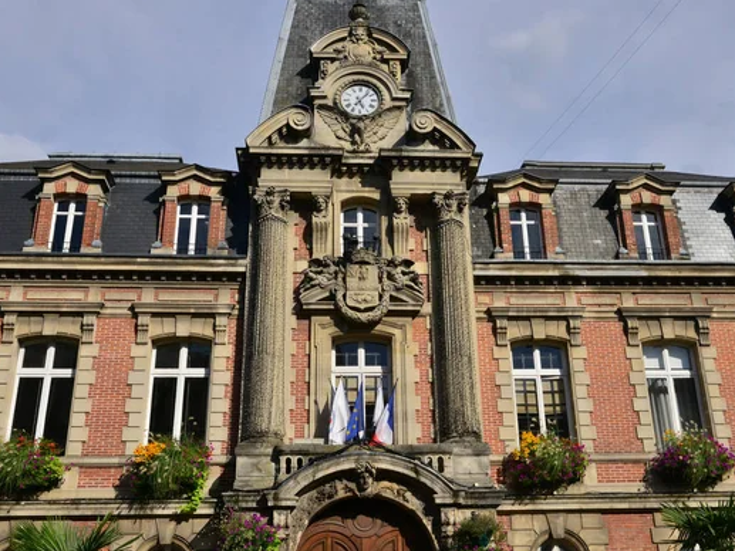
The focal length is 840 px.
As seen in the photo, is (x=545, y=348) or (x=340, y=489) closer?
(x=340, y=489)

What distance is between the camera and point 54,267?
17433 millimetres

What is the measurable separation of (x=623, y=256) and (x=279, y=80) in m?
9.07

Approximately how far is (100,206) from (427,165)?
723 centimetres

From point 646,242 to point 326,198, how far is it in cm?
738

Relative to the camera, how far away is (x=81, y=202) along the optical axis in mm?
18675

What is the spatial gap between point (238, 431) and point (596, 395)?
23.8 feet

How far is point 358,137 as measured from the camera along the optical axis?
1839cm

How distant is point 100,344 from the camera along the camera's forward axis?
17.1 metres

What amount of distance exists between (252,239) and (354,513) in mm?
6135

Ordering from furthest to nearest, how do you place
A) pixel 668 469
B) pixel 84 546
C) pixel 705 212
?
pixel 705 212, pixel 668 469, pixel 84 546

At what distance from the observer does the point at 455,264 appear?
56.8ft

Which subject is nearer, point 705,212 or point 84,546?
point 84,546

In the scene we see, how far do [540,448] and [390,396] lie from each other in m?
3.03

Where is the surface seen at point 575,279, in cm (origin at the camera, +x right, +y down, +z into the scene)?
(448, 8, 1803)

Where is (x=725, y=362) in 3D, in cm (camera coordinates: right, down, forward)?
(759, 185, 1762)

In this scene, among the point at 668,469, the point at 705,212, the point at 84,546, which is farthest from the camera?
the point at 705,212

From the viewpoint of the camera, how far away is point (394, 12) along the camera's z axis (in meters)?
22.0

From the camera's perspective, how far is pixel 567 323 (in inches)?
697

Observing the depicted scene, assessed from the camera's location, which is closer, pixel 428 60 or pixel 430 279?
pixel 430 279

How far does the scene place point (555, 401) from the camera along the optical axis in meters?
17.3

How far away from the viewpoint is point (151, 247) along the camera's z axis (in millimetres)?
18125

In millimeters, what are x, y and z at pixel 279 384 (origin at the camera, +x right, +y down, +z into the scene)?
(-1703, 2103, 16285)
